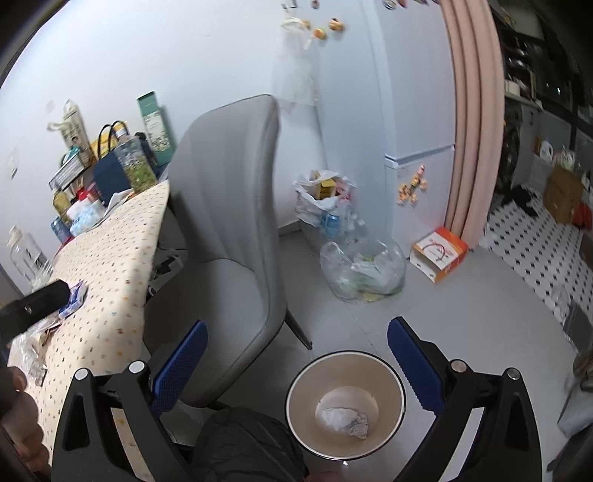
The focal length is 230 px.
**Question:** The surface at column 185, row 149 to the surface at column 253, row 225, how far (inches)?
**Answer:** That's roughly 16.4 in.

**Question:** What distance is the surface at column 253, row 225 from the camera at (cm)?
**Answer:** The surface at column 253, row 225 sits about 38.7 cm away.

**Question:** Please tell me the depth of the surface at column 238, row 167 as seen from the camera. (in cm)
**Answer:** Depth: 46.4 cm.

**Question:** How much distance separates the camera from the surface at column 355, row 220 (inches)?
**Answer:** It's roughly 42.4 in from the lens.

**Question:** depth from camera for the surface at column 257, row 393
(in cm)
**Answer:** 77.9 cm or so.

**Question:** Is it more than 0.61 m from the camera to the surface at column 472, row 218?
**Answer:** yes

